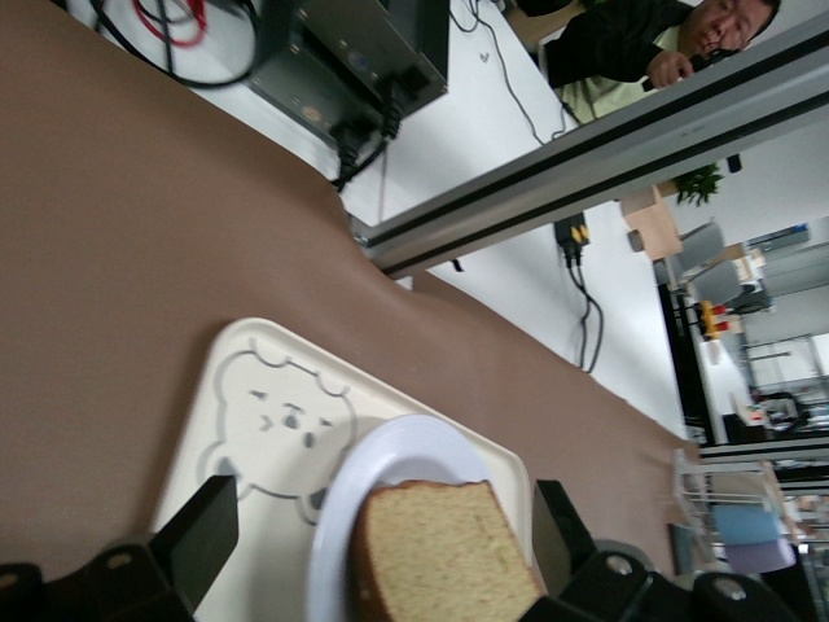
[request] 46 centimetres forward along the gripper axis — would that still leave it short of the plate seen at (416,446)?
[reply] No.
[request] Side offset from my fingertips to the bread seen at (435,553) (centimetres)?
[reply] 2.1 centimetres to the right.
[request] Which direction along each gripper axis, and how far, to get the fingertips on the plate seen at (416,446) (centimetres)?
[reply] 0.8 centimetres to the right, then 5.5 centimetres down, then 21.3 centimetres forward.
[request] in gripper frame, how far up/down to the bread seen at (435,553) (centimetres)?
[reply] 10.6 centimetres down.
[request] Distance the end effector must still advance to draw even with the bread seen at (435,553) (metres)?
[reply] 0.152 metres.
